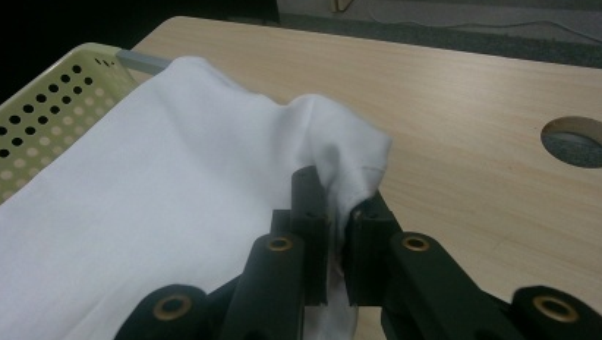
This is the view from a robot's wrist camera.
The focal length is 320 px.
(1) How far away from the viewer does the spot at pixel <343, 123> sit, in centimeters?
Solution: Estimated at 11.7 cm.
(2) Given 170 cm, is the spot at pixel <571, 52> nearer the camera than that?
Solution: yes
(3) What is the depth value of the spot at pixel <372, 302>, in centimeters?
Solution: Around 8.0 cm.
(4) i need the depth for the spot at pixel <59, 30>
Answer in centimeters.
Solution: Close to 55.3 cm.
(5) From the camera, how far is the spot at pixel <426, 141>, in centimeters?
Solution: Looks like 26.8 cm.
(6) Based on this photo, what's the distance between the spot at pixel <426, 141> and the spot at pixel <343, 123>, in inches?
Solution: Just about 6.9 in.
